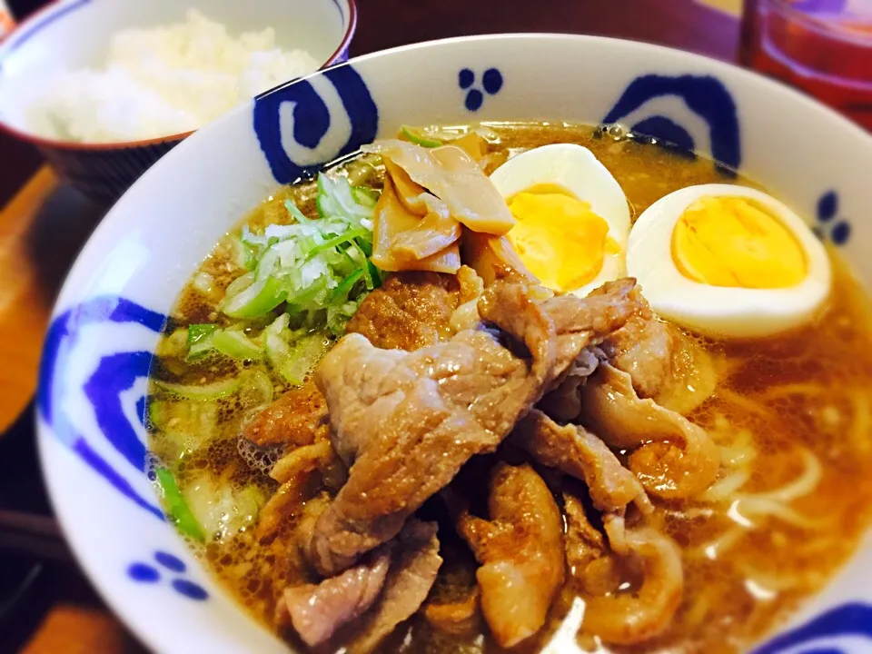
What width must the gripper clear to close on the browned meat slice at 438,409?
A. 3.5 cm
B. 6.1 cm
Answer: A.
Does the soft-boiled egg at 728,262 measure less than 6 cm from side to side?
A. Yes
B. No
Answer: A.
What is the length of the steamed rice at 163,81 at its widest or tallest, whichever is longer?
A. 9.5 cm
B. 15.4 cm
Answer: A.
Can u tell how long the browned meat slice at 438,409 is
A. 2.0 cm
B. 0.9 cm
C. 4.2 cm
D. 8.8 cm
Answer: D.
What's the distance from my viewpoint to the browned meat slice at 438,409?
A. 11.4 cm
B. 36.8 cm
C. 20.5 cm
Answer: C.
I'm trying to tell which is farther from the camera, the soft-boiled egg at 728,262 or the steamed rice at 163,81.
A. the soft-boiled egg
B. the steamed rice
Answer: B.
